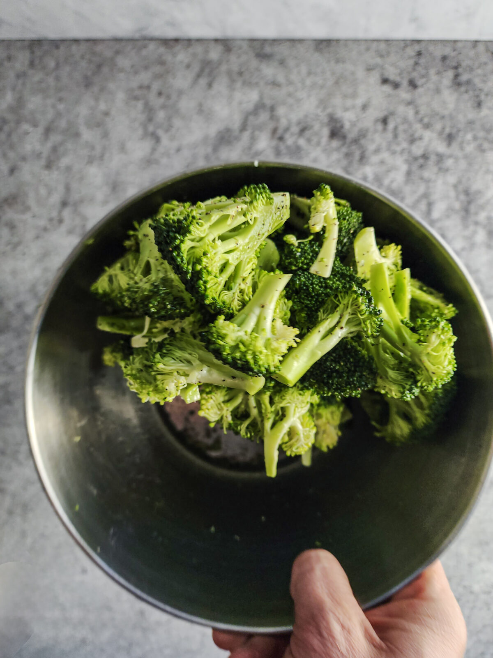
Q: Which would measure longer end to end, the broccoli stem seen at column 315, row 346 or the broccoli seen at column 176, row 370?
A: broccoli
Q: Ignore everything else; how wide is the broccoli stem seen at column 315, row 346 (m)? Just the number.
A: 0.011
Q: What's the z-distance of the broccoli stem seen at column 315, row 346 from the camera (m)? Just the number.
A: 0.232
